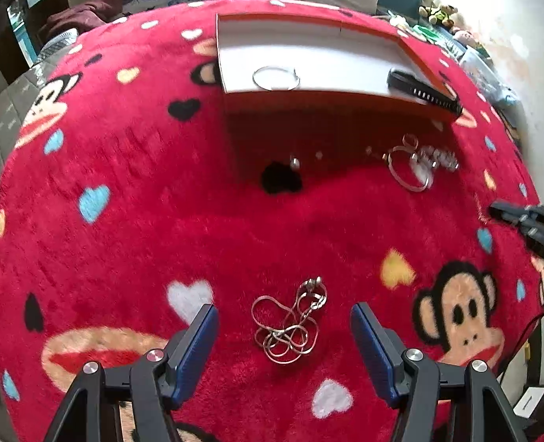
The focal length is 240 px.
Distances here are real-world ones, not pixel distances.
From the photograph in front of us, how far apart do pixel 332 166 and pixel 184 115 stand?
138 mm

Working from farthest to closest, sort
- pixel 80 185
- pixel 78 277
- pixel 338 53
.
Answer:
pixel 338 53, pixel 80 185, pixel 78 277

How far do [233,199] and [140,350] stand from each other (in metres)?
0.123

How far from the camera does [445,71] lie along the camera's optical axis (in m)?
0.336

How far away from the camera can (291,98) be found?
18.9cm

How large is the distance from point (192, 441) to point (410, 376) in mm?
144

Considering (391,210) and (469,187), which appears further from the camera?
(469,187)

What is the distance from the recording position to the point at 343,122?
21.1 centimetres

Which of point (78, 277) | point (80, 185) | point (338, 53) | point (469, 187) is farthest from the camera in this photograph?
point (338, 53)

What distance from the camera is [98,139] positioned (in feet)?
0.571

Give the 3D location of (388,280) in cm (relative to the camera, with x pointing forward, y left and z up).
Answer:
(16.1, -8.6, -4.3)

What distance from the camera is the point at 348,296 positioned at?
15.3 centimetres

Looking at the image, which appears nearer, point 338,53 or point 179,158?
point 179,158

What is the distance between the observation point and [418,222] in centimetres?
18.3

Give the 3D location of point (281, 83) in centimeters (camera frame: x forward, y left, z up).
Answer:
(21.9, -0.8, 14.1)

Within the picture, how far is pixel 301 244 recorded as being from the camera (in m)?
0.163

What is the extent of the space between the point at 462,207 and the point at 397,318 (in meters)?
0.150

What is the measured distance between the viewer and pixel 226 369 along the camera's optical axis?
12.7 centimetres

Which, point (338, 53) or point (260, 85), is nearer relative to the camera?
point (260, 85)

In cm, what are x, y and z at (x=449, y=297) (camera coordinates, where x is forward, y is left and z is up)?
(16.3, -15.6, -6.4)

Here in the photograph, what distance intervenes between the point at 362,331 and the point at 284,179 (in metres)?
0.123

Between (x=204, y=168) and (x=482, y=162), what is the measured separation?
356 millimetres

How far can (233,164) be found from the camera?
7.11 inches
